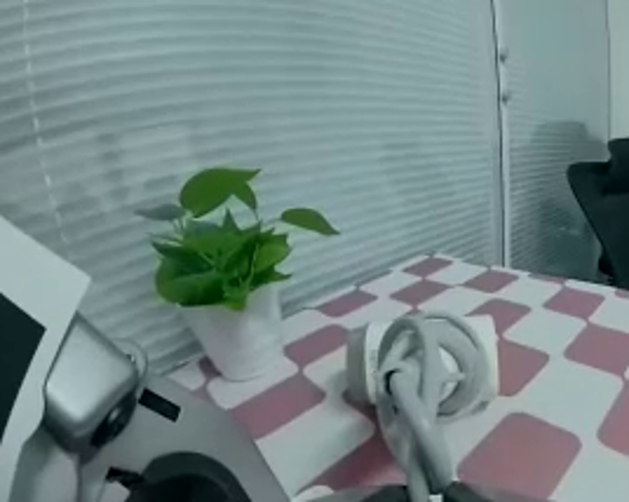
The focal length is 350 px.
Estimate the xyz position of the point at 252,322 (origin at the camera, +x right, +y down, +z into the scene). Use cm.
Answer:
(-6.4, 7.0, 36.3)

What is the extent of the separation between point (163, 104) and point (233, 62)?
0.114 meters

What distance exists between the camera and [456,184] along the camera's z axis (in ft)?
2.538

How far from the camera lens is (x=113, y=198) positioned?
0.451 metres

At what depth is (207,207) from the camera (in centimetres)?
39.1

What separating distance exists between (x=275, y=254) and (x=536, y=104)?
1007mm

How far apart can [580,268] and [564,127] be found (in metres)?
0.693

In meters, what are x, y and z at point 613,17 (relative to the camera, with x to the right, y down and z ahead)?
(1.415, -1.331, 1.284)

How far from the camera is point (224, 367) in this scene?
1.246ft

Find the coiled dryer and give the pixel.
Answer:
(430, 357)

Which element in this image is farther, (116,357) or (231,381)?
(231,381)

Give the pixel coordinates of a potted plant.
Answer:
[228, 270]

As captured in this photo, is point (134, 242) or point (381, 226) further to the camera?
point (381, 226)

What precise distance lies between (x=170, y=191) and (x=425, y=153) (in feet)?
1.599

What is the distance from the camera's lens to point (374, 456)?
23.0 cm

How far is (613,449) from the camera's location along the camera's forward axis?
0.158 m

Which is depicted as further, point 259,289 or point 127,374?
point 259,289

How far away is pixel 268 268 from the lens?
355mm

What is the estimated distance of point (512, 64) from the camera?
829 millimetres
